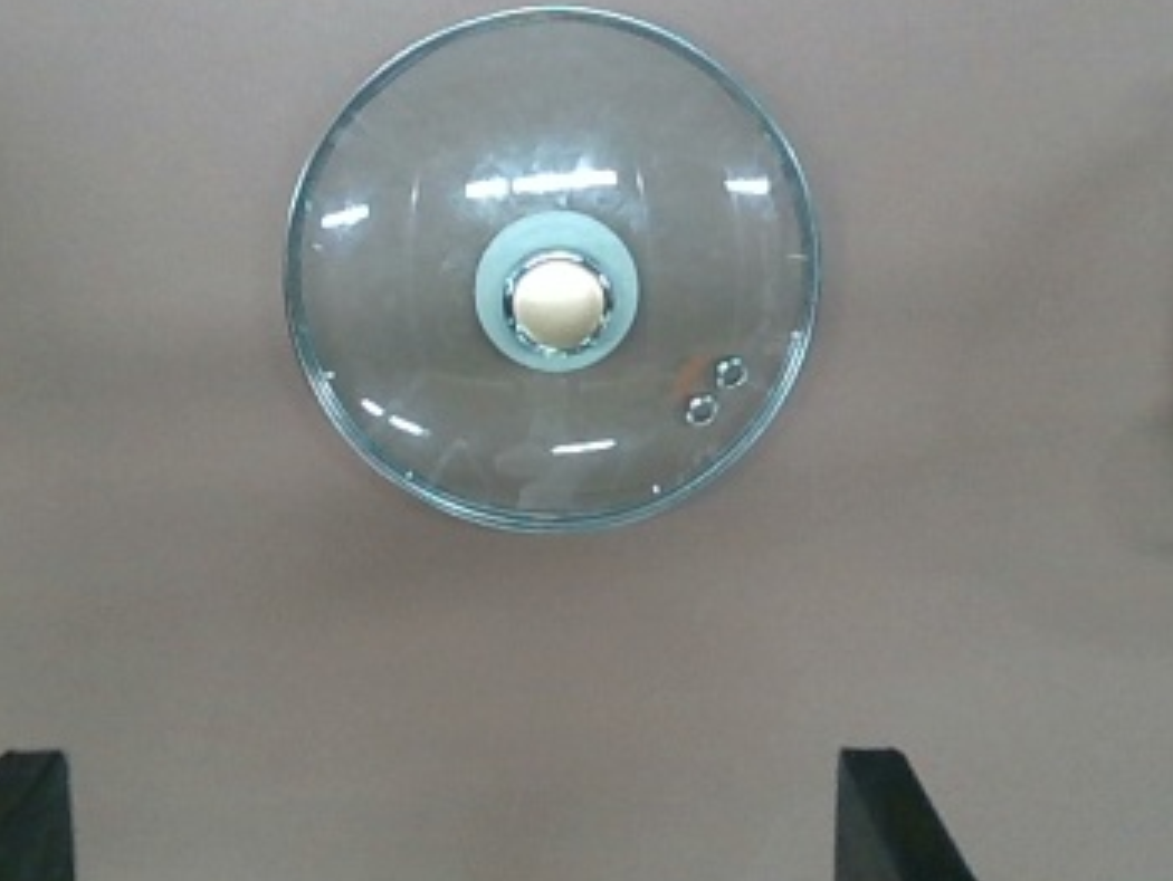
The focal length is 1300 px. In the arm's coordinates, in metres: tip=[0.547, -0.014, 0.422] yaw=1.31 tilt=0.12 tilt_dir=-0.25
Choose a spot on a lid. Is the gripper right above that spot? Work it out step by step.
Lid: pixel (554, 249)
Where the gripper would land: (513, 240)
Gap right in the image ≈ 0.018 m
Gap up in the image ≈ -0.004 m
Image right, in the arm's axes = (cos(yaw), sin(yaw)) = (cos(1.31), sin(1.31)) = (0.258, 0.966)
Image up, in the arm's axes = (-sin(yaw), cos(yaw)) = (-0.966, 0.258)
Move = gap right × image right + gap up × image up = 0.018 × (0.258, 0.966) + (-0.004) × (-0.966, 0.258) = (0.009, 0.016) m
Target = tip + move = (0.547, -0.014) + (0.009, 0.016) = (0.556, 0.002) m
Distance to move = √(0.009² + 0.016²) = 0.018 m
Lined up (within 0.02 m)? 0.018 < 0.02, so yes
